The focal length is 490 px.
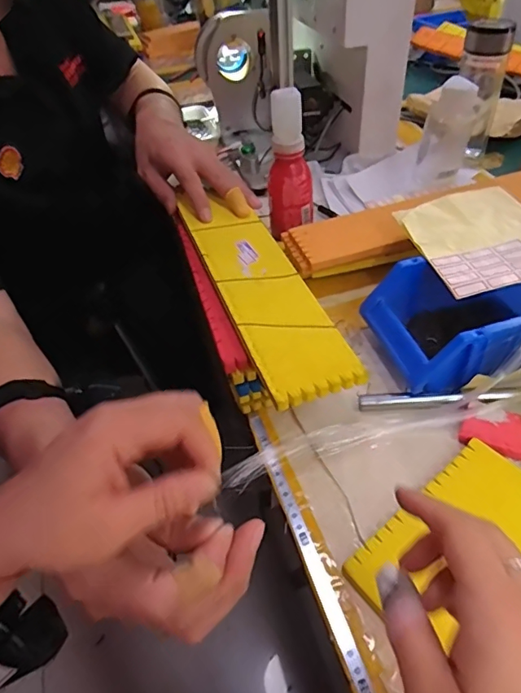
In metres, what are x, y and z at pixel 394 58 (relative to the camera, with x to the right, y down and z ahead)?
(0.186, -0.399, 0.657)

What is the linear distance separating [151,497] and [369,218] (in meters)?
0.462

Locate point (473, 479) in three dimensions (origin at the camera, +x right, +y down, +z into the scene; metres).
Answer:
(0.169, 0.105, 0.389)

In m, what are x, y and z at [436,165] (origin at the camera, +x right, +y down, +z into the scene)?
(0.267, -0.274, 0.723)

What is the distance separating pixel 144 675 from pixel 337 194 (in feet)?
3.051

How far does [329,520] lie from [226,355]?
0.160 metres

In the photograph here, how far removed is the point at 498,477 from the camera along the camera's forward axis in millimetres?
388

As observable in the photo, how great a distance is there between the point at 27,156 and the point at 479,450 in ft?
2.565

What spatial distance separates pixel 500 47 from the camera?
25.71 inches

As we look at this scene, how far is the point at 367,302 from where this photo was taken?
19.82 inches

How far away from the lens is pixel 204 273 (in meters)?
0.514

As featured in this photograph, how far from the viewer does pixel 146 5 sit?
139.4 centimetres

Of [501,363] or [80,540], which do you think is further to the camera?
[501,363]

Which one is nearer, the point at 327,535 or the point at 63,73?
the point at 327,535

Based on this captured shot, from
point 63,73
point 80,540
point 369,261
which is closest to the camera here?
point 80,540

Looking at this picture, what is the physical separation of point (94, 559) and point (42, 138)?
2.424 feet

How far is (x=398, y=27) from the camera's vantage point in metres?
0.631

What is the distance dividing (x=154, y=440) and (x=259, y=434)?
214mm

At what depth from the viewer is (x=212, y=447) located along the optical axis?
0.877 feet

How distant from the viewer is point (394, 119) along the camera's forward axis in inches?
28.39

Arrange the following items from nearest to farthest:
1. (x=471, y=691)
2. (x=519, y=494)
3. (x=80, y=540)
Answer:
(x=471, y=691), (x=80, y=540), (x=519, y=494)

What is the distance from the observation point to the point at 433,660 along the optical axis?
0.201 m

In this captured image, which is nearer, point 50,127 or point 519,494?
point 519,494
